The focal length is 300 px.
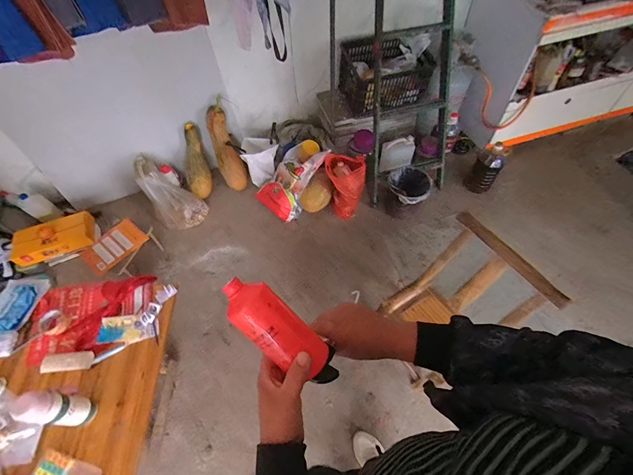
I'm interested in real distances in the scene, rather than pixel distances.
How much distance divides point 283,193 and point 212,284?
0.692 metres

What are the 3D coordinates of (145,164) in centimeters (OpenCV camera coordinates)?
(-109.1, -46.5, 194.2)

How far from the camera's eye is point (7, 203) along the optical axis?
1.911m

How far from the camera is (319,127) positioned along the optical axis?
2.040 meters

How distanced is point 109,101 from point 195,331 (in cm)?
138.7

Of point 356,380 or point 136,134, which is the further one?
point 136,134

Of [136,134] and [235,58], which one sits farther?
[136,134]

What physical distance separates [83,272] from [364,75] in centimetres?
208.7

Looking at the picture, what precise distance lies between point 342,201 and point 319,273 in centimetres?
48.7

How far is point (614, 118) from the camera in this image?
1.923 metres

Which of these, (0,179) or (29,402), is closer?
(29,402)

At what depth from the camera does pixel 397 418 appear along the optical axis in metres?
1.351

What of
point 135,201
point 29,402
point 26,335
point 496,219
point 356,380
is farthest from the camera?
point 135,201

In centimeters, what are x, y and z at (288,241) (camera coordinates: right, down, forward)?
(-17.2, 2.6, 188.0)

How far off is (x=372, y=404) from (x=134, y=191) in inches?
78.11

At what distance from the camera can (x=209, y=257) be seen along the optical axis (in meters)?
1.893

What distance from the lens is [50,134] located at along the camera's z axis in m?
1.748

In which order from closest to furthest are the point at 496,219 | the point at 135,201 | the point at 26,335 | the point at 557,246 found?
1. the point at 26,335
2. the point at 557,246
3. the point at 496,219
4. the point at 135,201

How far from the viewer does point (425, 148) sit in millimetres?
2030

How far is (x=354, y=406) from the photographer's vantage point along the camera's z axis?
54.81 inches

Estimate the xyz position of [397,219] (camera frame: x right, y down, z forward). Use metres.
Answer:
(0.512, -0.111, 1.930)

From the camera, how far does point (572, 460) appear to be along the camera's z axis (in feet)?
0.703

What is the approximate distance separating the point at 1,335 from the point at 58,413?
1.635 feet
